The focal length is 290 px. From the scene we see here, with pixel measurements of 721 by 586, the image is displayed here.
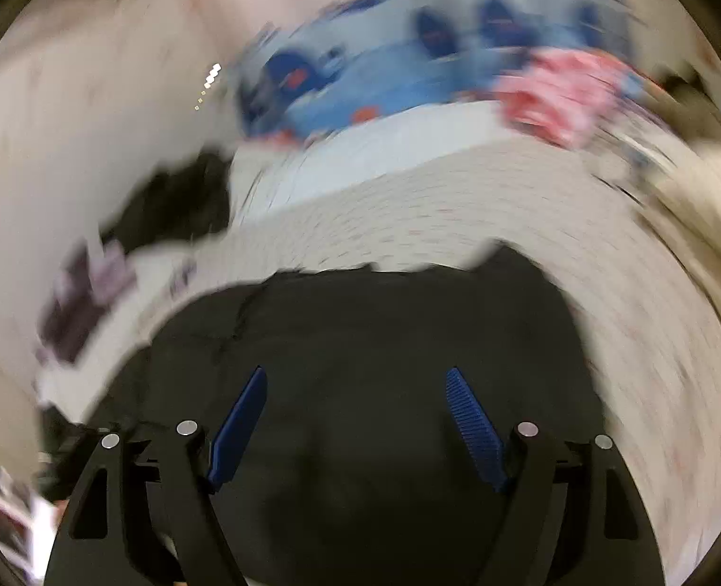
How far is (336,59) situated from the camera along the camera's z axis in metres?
0.751

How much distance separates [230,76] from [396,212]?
37.50 inches

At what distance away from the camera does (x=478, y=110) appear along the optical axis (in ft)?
2.187

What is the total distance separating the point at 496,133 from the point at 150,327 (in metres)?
0.981

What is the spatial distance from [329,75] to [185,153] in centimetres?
85.4

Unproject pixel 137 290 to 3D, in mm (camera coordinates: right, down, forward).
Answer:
(-586, -8, 599)

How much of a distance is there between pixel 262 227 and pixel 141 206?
0.462m

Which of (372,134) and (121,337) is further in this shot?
(372,134)

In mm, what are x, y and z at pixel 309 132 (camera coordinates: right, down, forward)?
(-181, -587, 933)

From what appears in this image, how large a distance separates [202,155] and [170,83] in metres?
0.645

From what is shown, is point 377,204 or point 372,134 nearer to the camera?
point 377,204

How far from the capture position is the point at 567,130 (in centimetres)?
45.7

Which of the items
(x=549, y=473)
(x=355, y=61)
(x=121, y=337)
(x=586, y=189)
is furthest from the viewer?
(x=355, y=61)

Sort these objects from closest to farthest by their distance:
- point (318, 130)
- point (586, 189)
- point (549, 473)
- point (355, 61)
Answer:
point (549, 473) < point (586, 189) < point (355, 61) < point (318, 130)

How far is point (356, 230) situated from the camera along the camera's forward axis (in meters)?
0.541

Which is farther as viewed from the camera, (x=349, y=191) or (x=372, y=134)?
(x=372, y=134)

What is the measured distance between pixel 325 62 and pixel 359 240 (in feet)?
2.452

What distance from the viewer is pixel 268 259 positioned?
60.0 cm

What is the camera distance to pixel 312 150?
3.015ft

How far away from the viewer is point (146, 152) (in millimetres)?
928

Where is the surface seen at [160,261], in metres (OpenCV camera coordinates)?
(-0.592, -0.095, 0.713)

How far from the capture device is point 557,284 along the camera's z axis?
28.9 centimetres

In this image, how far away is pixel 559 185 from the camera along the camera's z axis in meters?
0.414
